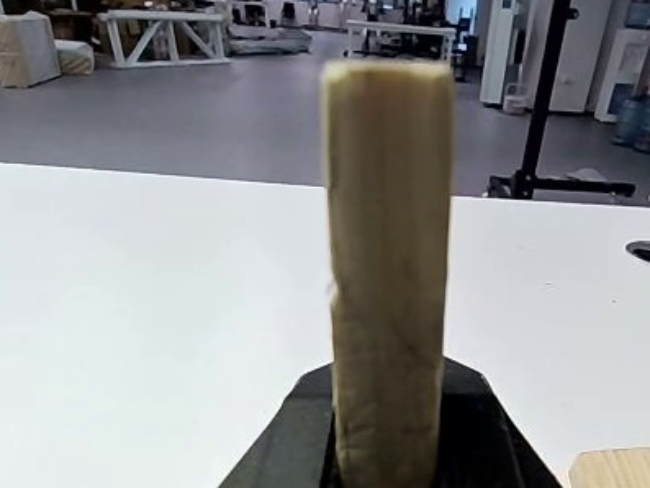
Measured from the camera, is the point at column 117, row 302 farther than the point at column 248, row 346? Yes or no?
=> Yes
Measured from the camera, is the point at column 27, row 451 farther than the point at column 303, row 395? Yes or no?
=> Yes
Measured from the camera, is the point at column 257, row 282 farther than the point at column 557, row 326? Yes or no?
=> Yes
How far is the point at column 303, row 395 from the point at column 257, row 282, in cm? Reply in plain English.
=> The distance of the point at column 303, row 395 from the point at column 257, row 282 is about 27.5 centimeters.
